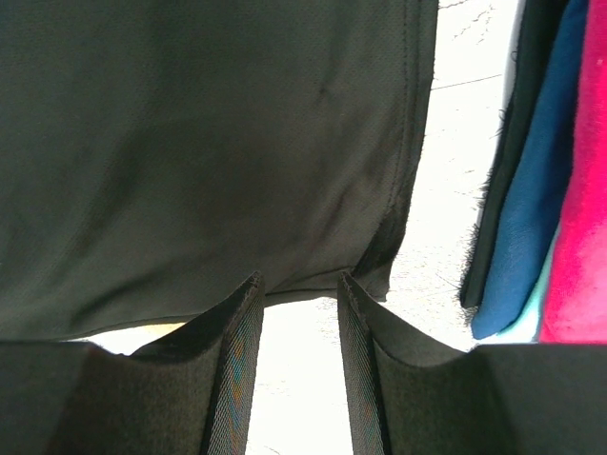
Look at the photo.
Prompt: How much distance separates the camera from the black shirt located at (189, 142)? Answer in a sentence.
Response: Relative to the camera, the black shirt located at (189, 142) sits at a depth of 0.156 m.

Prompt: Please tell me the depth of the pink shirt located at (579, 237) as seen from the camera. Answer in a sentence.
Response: The image puts the pink shirt located at (579, 237) at a depth of 0.154 m.

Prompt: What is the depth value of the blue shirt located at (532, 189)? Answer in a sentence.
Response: The blue shirt located at (532, 189) is at a depth of 0.169 m.

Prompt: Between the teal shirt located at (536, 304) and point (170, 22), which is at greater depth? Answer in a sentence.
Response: Between the teal shirt located at (536, 304) and point (170, 22), the greater distance from the camera belongs to the teal shirt located at (536, 304).

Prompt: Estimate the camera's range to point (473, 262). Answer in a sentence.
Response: In camera coordinates, point (473, 262) has a depth of 0.210 m.

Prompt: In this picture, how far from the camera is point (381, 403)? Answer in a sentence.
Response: The depth of point (381, 403) is 0.061 m.

